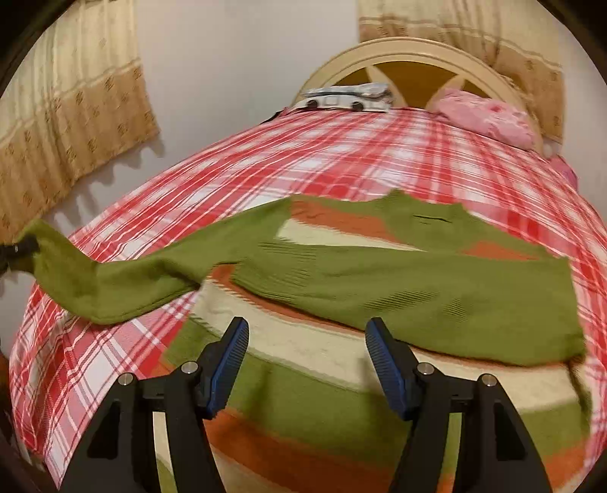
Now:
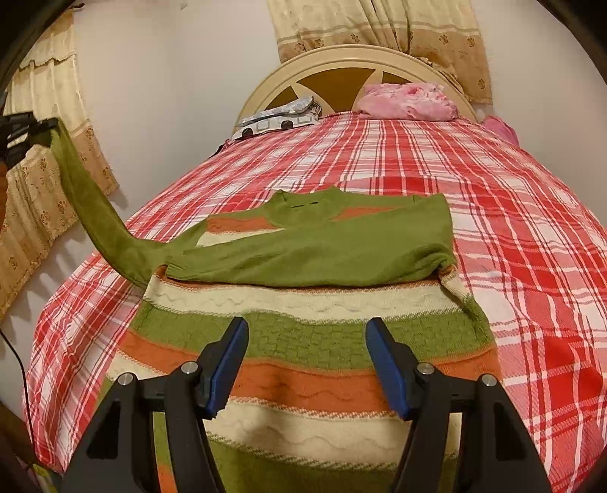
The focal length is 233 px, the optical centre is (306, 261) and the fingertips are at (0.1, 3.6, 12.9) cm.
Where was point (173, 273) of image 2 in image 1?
[244, 278]
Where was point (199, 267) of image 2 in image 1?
[293, 280]
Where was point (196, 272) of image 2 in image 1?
[289, 287]
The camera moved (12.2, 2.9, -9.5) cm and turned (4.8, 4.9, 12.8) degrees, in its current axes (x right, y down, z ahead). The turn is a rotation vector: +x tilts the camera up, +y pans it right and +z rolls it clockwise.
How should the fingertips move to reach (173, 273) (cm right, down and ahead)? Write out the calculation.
Same point in image 1: (244, 278)
Lens distortion: too large to triangulate
Depth by eye ≈ 28.4 cm
Right of the camera ≈ -18.4 cm
Down from the camera ≈ 1.6 cm
From the fingertips = (right, down, depth) - fingertips = (-18.4, 1.6, 28.4) - (0.1, 3.6, 12.9) = (-18.5, -2.0, 15.5) cm
Would the fingertips close on that exact spot? no
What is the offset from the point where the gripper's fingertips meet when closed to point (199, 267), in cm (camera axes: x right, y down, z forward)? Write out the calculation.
Same point in image 1: (293, 280)
Lens distortion: too large to triangulate
Depth by eye ≈ 28.7 cm
Right of the camera ≈ -14.2 cm
Down from the camera ≈ 0.8 cm
From the fingertips = (right, down, depth) - fingertips = (-14.2, 0.8, 28.7) - (0.1, 3.6, 12.9) = (-14.3, -2.8, 15.8) cm
Would the fingertips close on that exact spot? no
